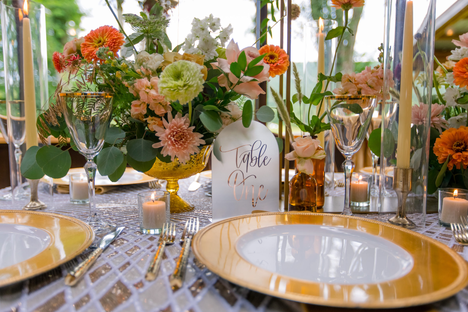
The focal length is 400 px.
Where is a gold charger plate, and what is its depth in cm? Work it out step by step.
Location: (110, 183)
Edge pixels: (41, 179), (154, 178)
Size in the image = √((154 - 41)² + (179 - 178)²) = 113 px
Actual size ≈ 30.1 cm
Depth = focal length · actual size / size in the image = 400 · 30.1 / 113 = 106.5 cm
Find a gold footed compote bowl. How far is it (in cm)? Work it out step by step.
Location: (179, 174)
Edge pixels: (171, 213), (205, 145)
Size in the image = √((205 - 171)² + (213 - 145)²) = 76 px
Actual size ≈ 14.7 cm
Depth = focal length · actual size / size in the image = 400 · 14.7 / 76 = 77.4 cm
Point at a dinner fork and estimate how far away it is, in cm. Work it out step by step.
Location: (184, 256)
Edge pixels: (173, 289), (197, 217)
Size in the image = √((197 - 173)² + (289 - 217)²) = 76 px
Actual size ≈ 9.1 cm
Depth = focal length · actual size / size in the image = 400 · 9.1 / 76 = 47.9 cm
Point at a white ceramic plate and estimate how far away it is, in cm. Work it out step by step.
Location: (328, 257)
Edge pixels: (236, 245), (413, 264)
Size in the image = √((413 - 236)² + (264 - 245)²) = 178 px
Actual size ≈ 22.6 cm
Depth = focal length · actual size / size in the image = 400 · 22.6 / 178 = 50.8 cm
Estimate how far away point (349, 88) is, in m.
0.76
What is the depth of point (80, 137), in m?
0.61
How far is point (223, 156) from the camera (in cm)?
69.9
